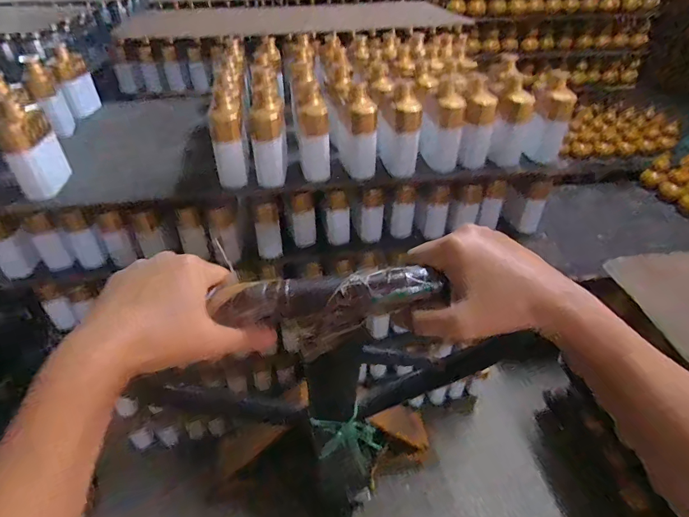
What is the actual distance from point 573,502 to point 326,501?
2.154 feet

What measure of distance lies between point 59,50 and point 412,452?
56.65 inches

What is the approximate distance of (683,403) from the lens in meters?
0.232

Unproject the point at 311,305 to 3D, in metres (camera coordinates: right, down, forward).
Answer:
(-0.024, 0.034, 0.289)

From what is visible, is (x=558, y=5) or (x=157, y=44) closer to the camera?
(x=157, y=44)

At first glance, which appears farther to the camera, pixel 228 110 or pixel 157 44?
pixel 157 44

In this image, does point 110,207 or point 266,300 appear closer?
point 266,300

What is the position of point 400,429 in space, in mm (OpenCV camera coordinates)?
(182, 555, 1298)

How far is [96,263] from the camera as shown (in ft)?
2.713

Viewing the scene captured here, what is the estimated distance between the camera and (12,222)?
75.7 centimetres

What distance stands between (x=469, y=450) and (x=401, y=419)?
228mm

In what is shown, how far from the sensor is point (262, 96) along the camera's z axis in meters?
0.701

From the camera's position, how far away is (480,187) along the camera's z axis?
864mm

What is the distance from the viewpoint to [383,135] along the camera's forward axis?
78.3cm

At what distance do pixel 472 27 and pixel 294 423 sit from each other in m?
2.046

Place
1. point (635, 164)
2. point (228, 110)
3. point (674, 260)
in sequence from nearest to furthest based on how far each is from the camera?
point (228, 110), point (674, 260), point (635, 164)

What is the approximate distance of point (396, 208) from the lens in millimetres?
866

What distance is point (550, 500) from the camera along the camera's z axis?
116.9cm

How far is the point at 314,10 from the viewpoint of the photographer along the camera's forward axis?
1.894 metres

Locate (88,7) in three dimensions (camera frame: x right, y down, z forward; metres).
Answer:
(-1.076, -1.056, 1.680)

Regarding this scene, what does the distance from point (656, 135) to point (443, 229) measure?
2.052m

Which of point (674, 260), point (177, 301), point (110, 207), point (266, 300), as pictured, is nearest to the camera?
point (177, 301)

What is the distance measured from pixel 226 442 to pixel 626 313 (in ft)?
3.773
